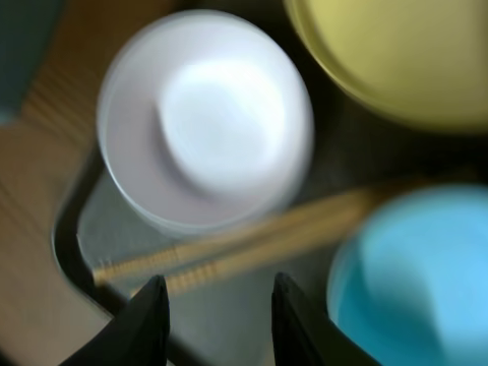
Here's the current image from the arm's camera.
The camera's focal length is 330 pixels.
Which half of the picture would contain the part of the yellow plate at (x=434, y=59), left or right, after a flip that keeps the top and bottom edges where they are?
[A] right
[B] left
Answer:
B
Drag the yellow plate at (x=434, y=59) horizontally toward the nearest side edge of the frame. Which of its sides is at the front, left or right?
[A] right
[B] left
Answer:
A
